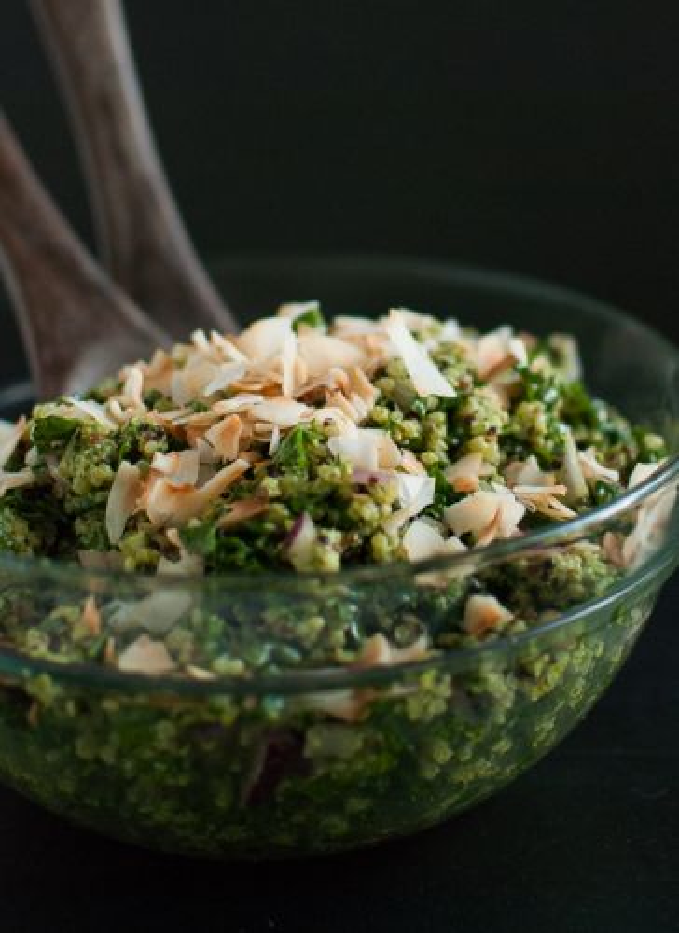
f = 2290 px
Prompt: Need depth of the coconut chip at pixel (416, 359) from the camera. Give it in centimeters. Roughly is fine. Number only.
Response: 63

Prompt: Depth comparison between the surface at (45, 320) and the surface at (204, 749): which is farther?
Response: surface at (45, 320)

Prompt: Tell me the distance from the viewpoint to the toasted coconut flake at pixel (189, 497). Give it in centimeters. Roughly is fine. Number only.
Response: 58

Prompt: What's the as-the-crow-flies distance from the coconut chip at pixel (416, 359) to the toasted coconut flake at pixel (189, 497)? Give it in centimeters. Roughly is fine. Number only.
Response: 9

